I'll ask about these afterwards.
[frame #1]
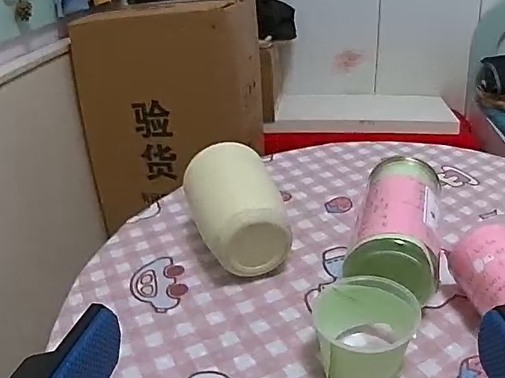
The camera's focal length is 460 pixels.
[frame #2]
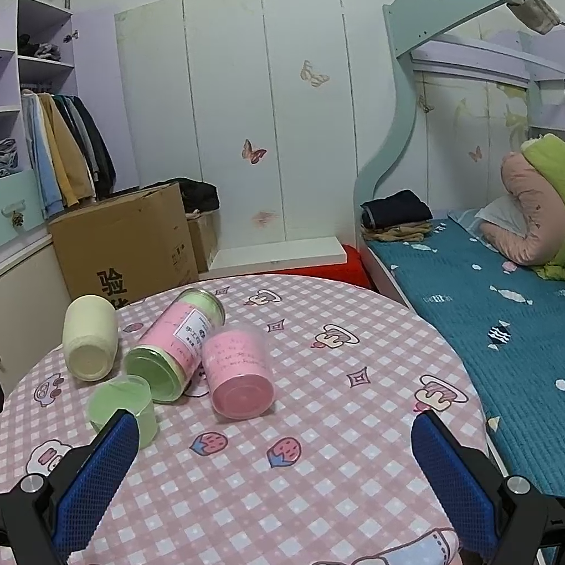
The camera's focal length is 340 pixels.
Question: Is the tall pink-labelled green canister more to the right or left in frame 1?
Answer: right

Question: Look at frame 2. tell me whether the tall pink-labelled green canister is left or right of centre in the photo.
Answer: left

